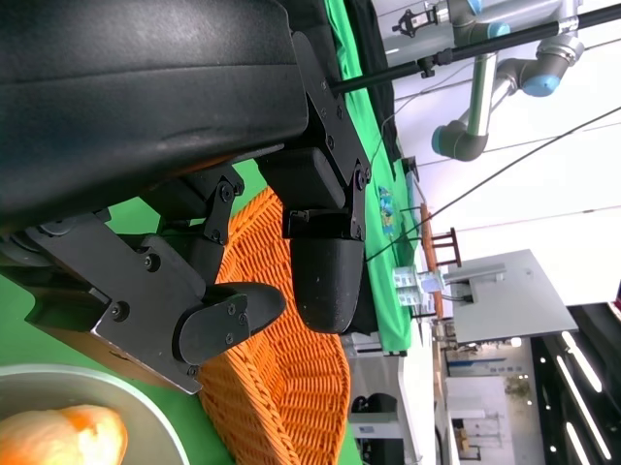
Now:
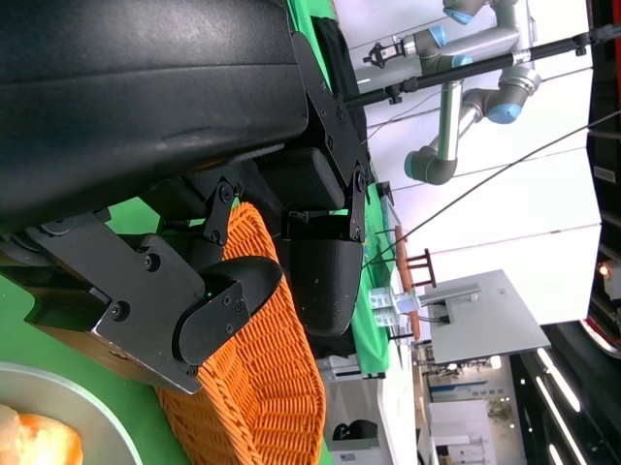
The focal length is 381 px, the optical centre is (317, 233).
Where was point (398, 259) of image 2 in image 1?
[423, 237]
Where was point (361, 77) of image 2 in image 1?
[390, 48]
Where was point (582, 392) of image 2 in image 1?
[605, 374]
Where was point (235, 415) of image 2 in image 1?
[265, 398]
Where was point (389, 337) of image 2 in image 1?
[412, 316]
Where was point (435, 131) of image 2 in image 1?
[465, 104]
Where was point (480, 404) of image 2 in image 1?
[498, 380]
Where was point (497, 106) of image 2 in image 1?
[533, 77]
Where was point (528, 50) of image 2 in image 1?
[576, 18]
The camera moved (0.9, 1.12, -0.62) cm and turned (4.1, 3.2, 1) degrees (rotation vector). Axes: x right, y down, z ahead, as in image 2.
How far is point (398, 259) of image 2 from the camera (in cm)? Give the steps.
In image 1: (423, 237)
Lens distortion: small
Corrected for the turn = (423, 237) rotated by (-4.1, -3.2, -1) degrees = (401, 262)
Parallax in x = 401 - 398 = 3 px, too small to triangulate
Estimated depth ≈ 106.5 cm
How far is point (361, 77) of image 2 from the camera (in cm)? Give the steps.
In image 1: (390, 48)
Lens distortion: small
Corrected for the turn = (390, 48) rotated by (-4.1, -3.2, -1) degrees = (363, 81)
Parallax in y = 81 - 77 = 4 px, too small to triangulate
Estimated depth ≈ 155.8 cm
